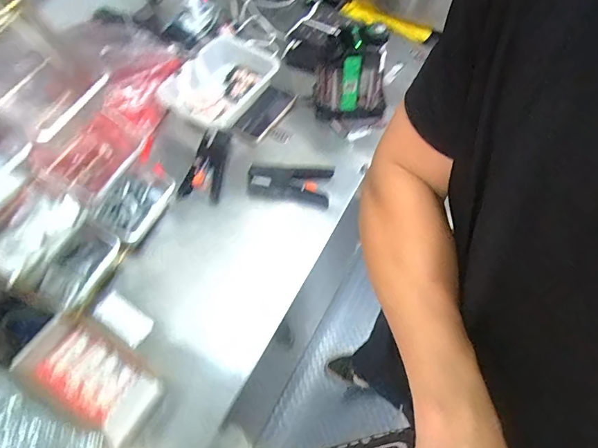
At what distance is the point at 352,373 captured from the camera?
1.321 m

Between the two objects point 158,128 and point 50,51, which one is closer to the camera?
point 50,51

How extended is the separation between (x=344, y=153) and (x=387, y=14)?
491mm

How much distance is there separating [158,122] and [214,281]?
1.275ft

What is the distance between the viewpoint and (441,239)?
0.362 metres

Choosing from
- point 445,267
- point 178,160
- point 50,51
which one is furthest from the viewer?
point 178,160

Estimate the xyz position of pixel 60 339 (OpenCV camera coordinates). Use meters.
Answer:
(-0.380, 0.184, 0.674)

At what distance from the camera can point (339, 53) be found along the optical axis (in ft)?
2.703

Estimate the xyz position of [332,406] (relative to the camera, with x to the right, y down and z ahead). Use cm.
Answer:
(11.2, 60.5, 135.1)

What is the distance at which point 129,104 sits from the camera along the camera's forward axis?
2.849 ft

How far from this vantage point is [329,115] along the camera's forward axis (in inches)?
36.40

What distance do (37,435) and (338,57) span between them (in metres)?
0.768

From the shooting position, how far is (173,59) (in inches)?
37.05

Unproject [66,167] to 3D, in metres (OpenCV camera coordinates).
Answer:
(-0.408, -0.099, 0.742)

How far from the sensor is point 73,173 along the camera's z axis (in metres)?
0.726

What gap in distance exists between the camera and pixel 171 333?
2.309 ft

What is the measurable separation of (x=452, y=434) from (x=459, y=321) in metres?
0.087

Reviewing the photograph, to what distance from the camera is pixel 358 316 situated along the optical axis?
57.75 inches

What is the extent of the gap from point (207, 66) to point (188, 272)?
0.499 meters

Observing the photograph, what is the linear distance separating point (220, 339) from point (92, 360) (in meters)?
0.196

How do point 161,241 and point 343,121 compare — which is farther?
point 343,121

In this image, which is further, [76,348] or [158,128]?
[158,128]

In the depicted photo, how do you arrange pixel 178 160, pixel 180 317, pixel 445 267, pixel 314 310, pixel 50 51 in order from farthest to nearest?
1. pixel 314 310
2. pixel 178 160
3. pixel 180 317
4. pixel 50 51
5. pixel 445 267
